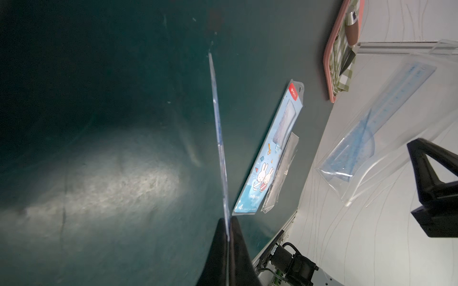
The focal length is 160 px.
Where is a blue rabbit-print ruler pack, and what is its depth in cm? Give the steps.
Location: (261, 176)
Endpoints: (244, 214), (302, 83)
Apparent size = √((302 - 244)² + (214 - 83)²) = 143 px
Real size ≈ 23.9 cm
Distance = focal length · real size / apparent size = 160 · 23.9 / 143 = 26.7 cm
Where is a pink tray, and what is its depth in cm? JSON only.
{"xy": [325, 58], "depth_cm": 34.8}
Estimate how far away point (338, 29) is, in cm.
32.9
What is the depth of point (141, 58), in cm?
9.3
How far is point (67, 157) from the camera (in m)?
0.081
